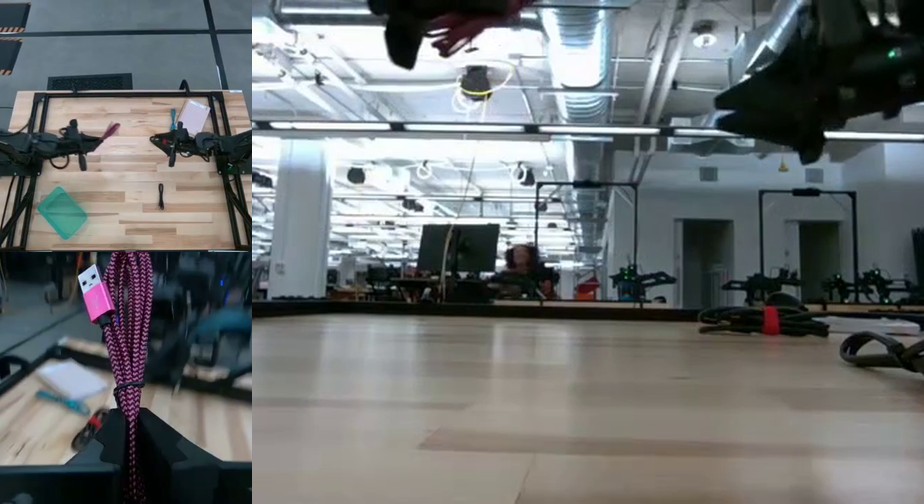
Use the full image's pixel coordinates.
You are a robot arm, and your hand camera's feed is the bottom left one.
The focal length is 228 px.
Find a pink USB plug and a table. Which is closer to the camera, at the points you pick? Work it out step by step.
Pink USB plug: at (95, 295), depth ≈ 10.7 cm
Table: at (197, 416), depth ≈ 56.6 cm
Depths: 10.7 < 56.6
Closer to the camera: pink USB plug
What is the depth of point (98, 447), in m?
0.07
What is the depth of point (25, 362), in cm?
65.6
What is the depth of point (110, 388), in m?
0.64
